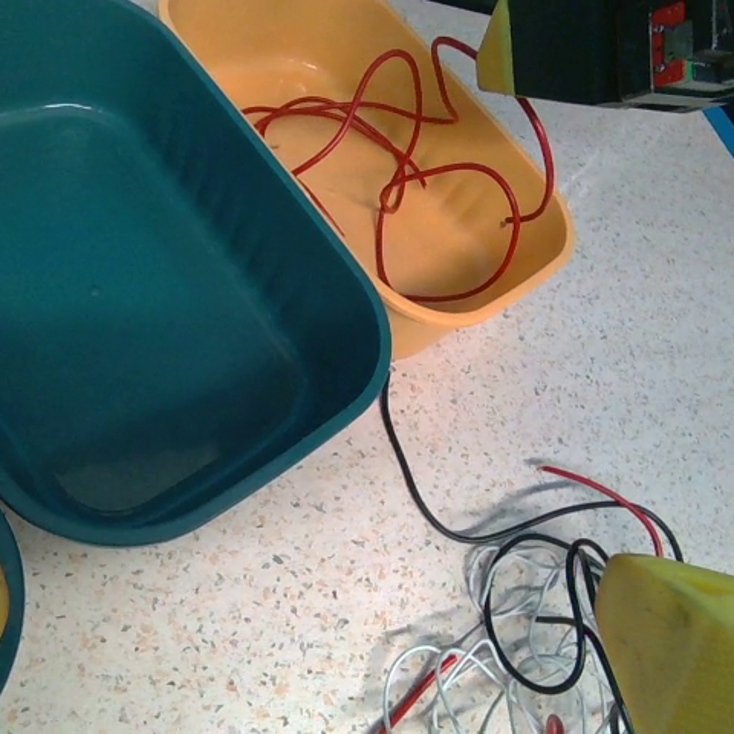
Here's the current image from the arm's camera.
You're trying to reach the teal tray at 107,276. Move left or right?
left
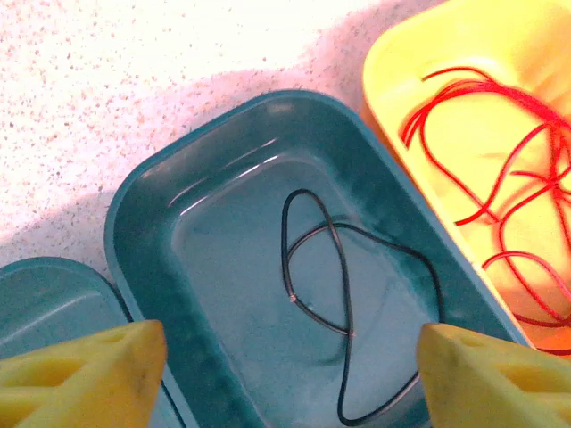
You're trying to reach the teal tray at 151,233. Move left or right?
left
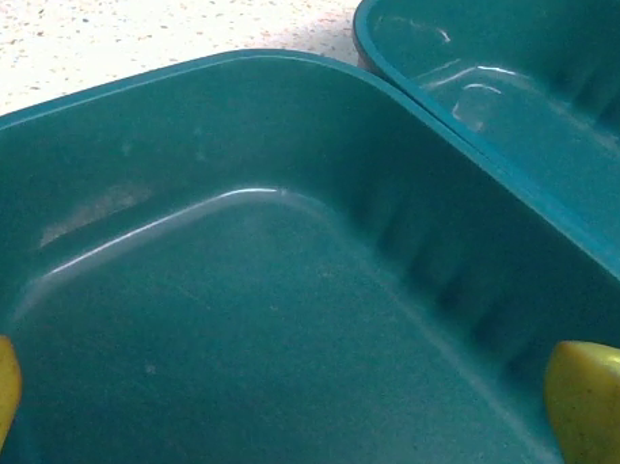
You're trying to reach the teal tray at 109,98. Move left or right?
left
